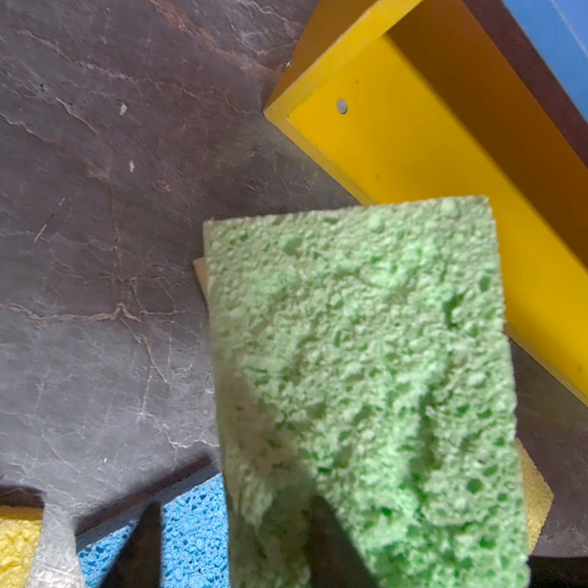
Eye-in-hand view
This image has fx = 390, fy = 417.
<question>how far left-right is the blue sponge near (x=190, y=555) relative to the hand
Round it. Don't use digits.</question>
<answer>Left by two centimetres</answer>
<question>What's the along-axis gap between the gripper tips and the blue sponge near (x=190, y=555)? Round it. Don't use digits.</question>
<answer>Six centimetres</answer>
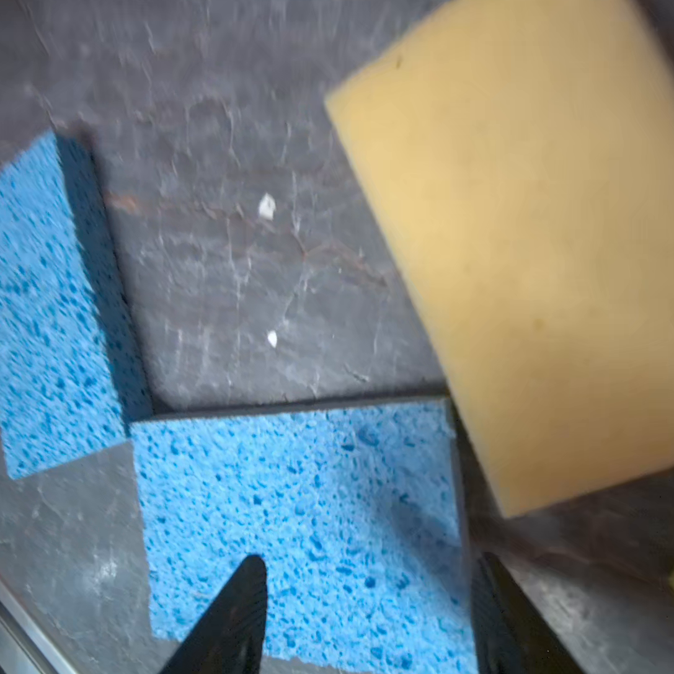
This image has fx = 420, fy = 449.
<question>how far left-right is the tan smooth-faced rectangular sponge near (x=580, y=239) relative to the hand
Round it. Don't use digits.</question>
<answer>Right by five centimetres</answer>
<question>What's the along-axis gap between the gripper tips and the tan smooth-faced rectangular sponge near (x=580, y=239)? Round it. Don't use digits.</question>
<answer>Three centimetres</answer>
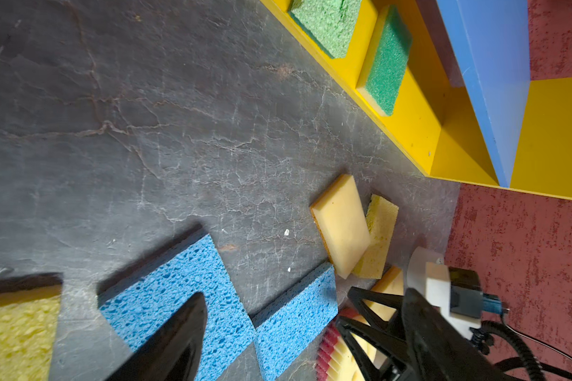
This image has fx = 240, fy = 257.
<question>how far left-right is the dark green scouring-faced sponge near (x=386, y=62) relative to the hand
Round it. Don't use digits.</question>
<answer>Right by eleven centimetres</answer>
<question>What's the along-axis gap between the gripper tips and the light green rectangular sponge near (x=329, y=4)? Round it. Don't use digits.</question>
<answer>Twenty-one centimetres</answer>
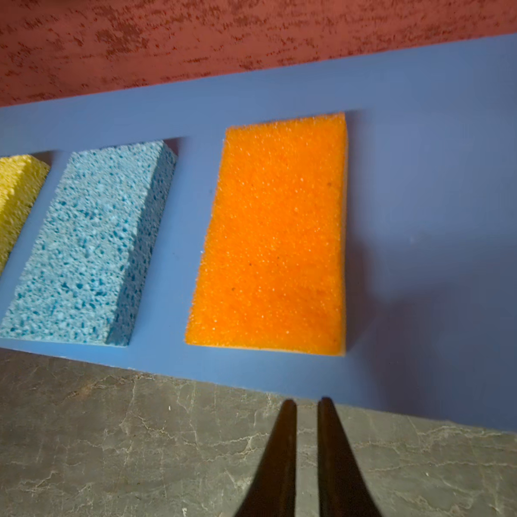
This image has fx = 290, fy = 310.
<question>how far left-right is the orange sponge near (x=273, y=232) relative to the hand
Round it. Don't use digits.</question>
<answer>Left by one centimetre</answer>
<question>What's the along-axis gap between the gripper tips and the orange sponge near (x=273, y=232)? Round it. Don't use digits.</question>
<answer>Seven centimetres</answer>
